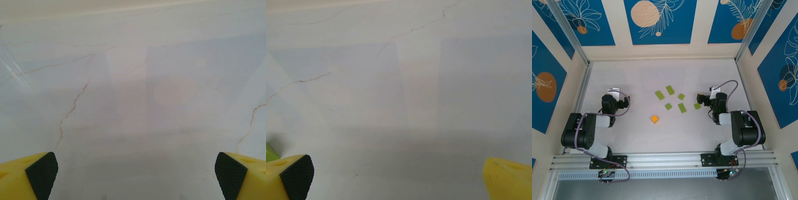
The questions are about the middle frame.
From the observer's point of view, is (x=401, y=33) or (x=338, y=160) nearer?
(x=338, y=160)

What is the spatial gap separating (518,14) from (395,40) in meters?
0.197

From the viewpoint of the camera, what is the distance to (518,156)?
150 mm

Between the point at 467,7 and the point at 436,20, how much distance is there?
0.210ft

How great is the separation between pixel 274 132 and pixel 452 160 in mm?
193

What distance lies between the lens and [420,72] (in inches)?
8.94

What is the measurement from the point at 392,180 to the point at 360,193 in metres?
0.029

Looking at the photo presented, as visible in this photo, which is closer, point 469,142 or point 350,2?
point 469,142

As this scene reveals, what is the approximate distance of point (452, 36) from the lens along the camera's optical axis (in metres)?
0.266

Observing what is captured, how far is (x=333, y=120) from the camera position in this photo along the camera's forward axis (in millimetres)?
197

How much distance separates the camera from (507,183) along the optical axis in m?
0.077

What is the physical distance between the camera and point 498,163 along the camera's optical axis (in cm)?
8.3

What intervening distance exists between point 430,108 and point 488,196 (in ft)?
0.306

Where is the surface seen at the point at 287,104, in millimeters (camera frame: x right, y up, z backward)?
(-143, -5, -222)

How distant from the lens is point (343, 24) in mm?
334

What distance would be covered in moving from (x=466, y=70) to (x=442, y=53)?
0.043 metres

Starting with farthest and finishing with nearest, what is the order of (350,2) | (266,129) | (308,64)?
(350,2)
(308,64)
(266,129)

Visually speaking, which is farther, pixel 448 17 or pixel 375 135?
pixel 448 17

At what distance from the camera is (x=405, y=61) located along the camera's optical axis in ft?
0.798

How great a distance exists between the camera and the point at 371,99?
209 mm

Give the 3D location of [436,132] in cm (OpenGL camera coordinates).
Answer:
(3.6, -3.1, -17.4)

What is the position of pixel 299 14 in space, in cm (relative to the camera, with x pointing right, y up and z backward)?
(-22.4, 19.2, -39.3)

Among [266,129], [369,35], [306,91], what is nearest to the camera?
[266,129]
